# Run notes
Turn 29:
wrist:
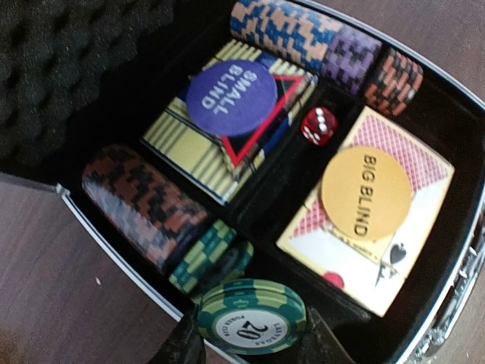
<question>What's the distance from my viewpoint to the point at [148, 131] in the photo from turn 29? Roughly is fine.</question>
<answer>Approx. 140 millimetres.</answer>
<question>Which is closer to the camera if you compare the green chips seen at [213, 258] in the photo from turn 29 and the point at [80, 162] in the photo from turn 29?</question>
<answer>The green chips seen at [213, 258] in the photo from turn 29.</answer>
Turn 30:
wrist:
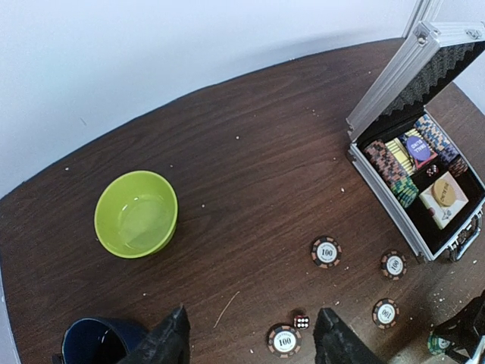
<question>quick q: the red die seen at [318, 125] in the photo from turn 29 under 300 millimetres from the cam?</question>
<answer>Yes.</answer>
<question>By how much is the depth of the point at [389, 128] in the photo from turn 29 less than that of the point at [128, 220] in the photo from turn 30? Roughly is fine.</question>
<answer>201 millimetres.</answer>
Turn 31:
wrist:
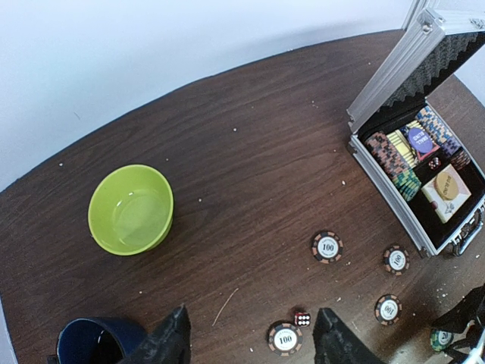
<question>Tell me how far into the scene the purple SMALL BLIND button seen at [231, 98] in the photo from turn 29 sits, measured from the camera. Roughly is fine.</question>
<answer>Approx. 121 millimetres.</answer>
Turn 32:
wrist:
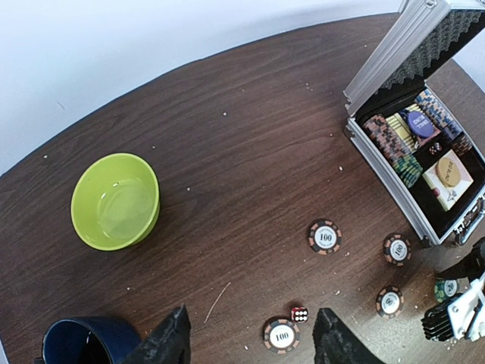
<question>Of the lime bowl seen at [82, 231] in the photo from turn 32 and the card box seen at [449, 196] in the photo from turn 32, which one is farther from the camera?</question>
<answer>The card box.</answer>
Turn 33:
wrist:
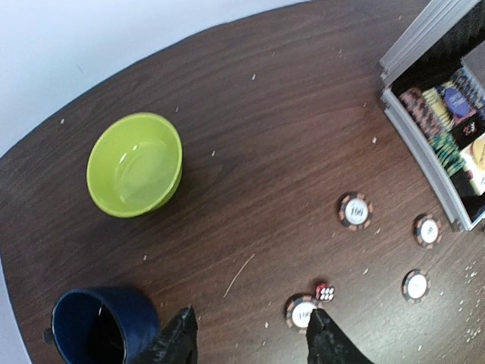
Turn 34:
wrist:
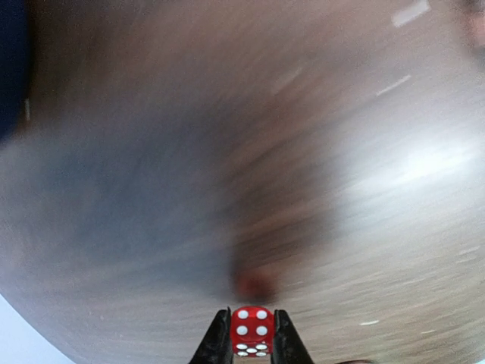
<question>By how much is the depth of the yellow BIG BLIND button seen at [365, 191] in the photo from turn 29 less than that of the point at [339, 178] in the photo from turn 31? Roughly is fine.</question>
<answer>235 millimetres.</answer>
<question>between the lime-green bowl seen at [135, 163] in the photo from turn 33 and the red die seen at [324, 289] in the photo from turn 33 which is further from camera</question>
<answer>The lime-green bowl.</answer>
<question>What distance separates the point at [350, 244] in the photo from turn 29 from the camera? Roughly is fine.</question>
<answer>Approx. 111 millimetres.</answer>
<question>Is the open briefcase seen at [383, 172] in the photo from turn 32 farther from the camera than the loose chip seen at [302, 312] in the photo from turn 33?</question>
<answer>Yes.</answer>
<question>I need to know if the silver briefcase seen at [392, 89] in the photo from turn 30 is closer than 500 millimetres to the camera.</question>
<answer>Yes.</answer>
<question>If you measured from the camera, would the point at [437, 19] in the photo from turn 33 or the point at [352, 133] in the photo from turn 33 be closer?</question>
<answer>The point at [437, 19] in the photo from turn 33.</answer>
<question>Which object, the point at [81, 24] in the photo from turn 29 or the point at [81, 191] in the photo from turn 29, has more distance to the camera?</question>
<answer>The point at [81, 191] in the photo from turn 29.</answer>
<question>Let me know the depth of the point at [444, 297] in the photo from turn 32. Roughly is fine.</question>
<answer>Approx. 245 millimetres.</answer>
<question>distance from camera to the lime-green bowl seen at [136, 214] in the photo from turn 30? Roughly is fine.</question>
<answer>Approx. 328 millimetres.</answer>
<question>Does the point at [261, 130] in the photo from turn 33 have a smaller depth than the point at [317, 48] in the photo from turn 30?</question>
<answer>Yes.</answer>
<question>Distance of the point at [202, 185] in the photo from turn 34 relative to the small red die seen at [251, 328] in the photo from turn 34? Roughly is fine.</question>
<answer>Approx. 53 millimetres.</answer>
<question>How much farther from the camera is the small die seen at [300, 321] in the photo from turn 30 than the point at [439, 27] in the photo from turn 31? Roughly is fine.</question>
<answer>130 millimetres.</answer>
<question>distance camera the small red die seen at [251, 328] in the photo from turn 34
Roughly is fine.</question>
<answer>Approx. 81 millimetres.</answer>
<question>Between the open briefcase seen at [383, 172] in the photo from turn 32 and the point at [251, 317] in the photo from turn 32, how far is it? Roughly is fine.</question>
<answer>Approx. 244 millimetres.</answer>
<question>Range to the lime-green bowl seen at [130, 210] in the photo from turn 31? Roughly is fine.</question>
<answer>Approx. 316 millimetres.</answer>
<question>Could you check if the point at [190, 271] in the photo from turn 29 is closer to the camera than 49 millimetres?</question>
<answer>No.</answer>
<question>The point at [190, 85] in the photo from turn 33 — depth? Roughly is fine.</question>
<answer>Approx. 326 millimetres.</answer>
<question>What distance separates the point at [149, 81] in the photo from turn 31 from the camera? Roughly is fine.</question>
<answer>Approx. 381 millimetres.</answer>
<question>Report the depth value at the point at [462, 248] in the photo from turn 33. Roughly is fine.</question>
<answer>Approx. 248 millimetres.</answer>
